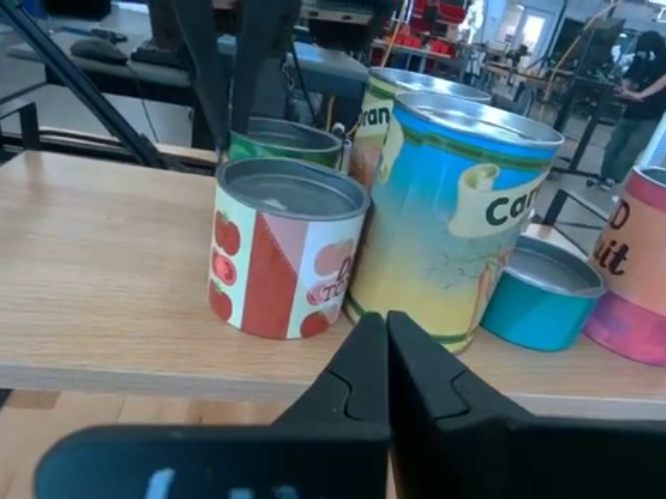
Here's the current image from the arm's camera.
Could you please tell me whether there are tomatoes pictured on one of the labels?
Yes, one of the labels has red tomatoes pictured on it.
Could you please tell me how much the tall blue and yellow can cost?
Sorry, the photo can't show its price.
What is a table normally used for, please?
Holding things or working on.
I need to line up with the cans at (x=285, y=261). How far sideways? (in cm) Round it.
left 3
